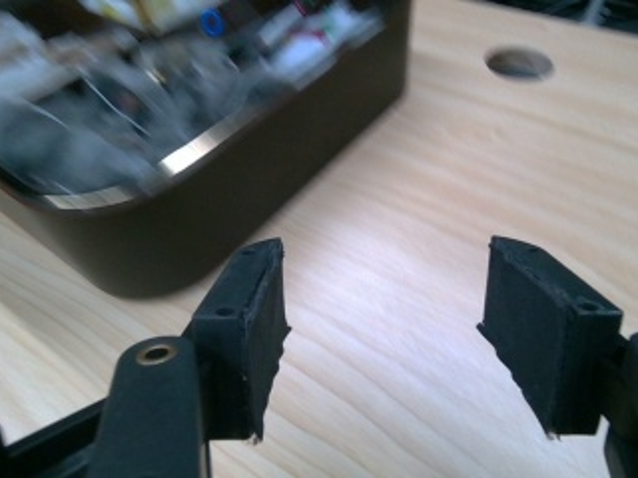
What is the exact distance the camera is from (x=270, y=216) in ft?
0.764

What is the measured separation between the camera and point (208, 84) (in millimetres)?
227

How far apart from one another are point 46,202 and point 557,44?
36.1cm

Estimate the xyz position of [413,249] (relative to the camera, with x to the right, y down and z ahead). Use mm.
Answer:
(48, 6, 217)

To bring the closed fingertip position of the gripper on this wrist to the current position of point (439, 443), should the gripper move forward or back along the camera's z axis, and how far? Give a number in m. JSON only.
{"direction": "forward", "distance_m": 0.048}

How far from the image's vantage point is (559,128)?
26.6 centimetres

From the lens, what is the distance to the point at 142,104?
225mm

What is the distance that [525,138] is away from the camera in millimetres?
263

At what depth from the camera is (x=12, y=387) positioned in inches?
7.54

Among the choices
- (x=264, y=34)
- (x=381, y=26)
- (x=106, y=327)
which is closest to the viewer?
(x=106, y=327)

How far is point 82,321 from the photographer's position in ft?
0.684

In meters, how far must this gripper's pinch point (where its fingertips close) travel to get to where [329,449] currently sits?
0.090

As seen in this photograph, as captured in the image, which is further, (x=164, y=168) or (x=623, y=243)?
(x=623, y=243)

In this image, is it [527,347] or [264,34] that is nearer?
[527,347]

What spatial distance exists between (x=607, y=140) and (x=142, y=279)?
275mm

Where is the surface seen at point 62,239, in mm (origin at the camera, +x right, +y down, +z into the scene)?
(-103, 0, 182)

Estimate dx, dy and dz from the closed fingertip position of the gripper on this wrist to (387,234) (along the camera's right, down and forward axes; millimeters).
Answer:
(19, -9, 114)

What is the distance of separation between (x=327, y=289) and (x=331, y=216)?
47 mm

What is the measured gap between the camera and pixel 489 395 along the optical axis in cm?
16.8

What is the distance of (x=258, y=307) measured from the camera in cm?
7.6

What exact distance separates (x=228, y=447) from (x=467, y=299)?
11.9 centimetres

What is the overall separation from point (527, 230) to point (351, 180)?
0.100 m

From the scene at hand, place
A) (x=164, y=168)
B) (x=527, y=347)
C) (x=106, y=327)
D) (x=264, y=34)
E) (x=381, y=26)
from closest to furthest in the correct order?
1. (x=527, y=347)
2. (x=164, y=168)
3. (x=106, y=327)
4. (x=381, y=26)
5. (x=264, y=34)

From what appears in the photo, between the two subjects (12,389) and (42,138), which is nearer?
(12,389)

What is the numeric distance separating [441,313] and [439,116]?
0.149m

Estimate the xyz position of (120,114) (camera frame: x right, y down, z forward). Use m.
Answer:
(-0.099, -0.063, 0.225)

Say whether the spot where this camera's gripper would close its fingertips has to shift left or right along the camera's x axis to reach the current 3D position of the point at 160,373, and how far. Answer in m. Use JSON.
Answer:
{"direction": "left", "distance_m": 0.039}
